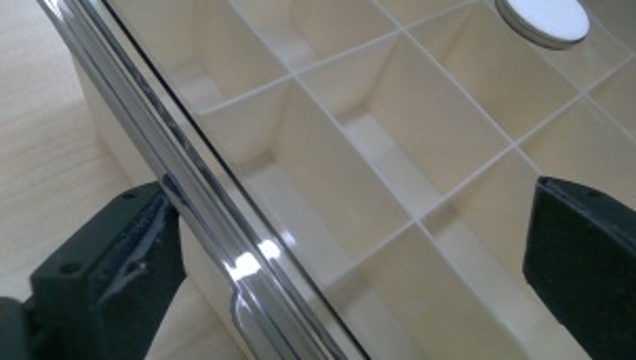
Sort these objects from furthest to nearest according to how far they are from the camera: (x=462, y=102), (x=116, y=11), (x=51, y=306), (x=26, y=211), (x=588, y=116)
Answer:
(x=588, y=116)
(x=462, y=102)
(x=26, y=211)
(x=116, y=11)
(x=51, y=306)

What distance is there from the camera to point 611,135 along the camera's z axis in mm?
201

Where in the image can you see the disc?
(544, 9)

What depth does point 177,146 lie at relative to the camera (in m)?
0.081

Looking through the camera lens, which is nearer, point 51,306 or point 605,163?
point 51,306

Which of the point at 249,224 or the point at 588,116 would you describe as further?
the point at 588,116

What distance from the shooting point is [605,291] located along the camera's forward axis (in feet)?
0.247

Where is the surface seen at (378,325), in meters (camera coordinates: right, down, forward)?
(0.022, 0.054, 0.171)

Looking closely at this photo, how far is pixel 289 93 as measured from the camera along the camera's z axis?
161 millimetres

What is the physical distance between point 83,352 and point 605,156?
218 millimetres

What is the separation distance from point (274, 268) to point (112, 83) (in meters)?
0.047

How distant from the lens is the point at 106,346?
0.209 feet

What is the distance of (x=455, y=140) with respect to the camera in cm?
18.9

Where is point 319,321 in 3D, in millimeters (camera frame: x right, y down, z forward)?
(0, 22, 70)

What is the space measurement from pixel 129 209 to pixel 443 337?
0.117m

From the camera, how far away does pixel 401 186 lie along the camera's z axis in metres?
0.208

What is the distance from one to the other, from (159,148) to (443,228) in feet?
0.487

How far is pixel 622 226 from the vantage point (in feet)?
0.247
